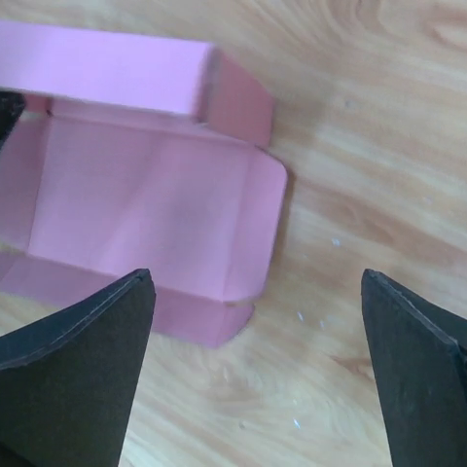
Question: Along the gripper's forward direction, how far do the fingertips have left to the pink paper box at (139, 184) in centimetres?
Answer: 7.7

Question: Left or right: which way must the jaws travel to line up with the pink paper box?
Answer: left

